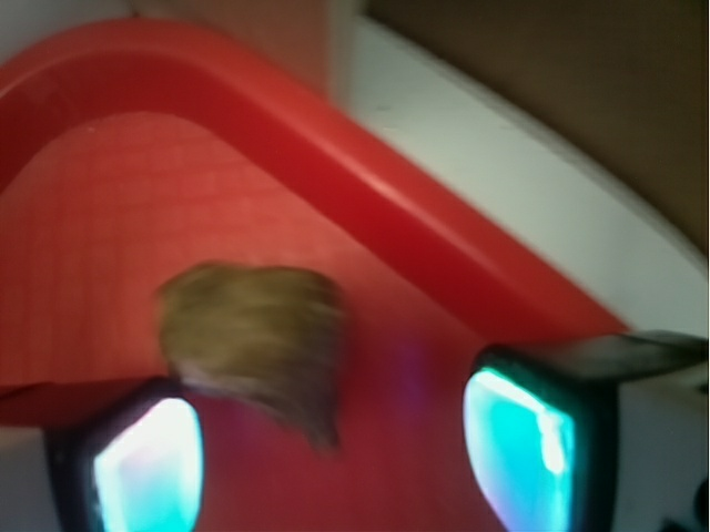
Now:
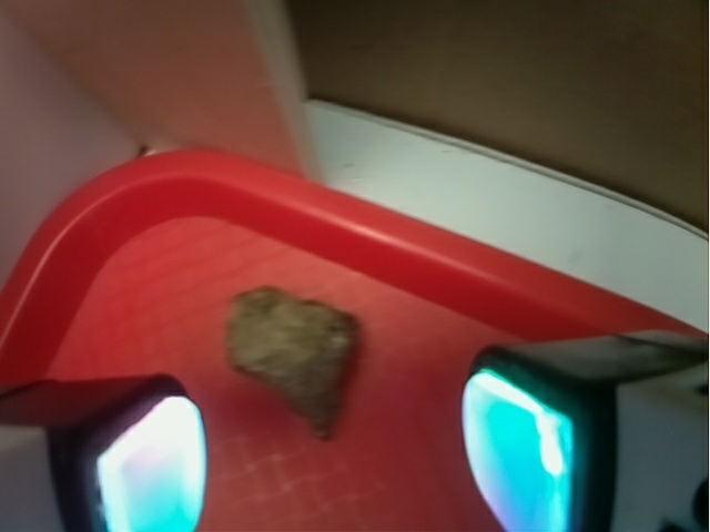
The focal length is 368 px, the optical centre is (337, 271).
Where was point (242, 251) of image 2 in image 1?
[221, 175]
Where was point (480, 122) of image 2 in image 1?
[560, 104]
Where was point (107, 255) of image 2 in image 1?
[51, 135]
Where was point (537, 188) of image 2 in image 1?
[597, 206]
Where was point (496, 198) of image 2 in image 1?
[548, 203]
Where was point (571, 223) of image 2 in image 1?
[623, 258]
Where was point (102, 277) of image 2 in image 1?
[38, 162]
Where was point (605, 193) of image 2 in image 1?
[667, 235]
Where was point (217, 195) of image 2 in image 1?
[208, 93]
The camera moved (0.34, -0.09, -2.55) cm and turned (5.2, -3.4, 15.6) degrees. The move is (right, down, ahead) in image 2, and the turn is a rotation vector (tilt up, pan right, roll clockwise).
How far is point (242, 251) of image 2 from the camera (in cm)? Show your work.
In image 1: (221, 175)
Lens distortion: small
Corrected for the turn = (221, 175) rotated by (-5.2, 3.4, -15.6) degrees = (230, 241)
Parallax in x = 230 − 242 = -12 px
Pixels from centre = 230 − 337 = -107 px
Depth = (focal length × move right − pixels from centre × move ahead) ÷ parallax = (368 × 0.34 − (-107) × (-2.55)) ÷ (-12) = (125.12 − 272.85) ÷ (-12) = -147.73 ÷ (-12) = 12.3 cm
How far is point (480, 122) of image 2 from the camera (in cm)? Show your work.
In image 1: (560, 104)
Lens distortion: too large to triangulate
Estimated depth ≈ 11.6 cm
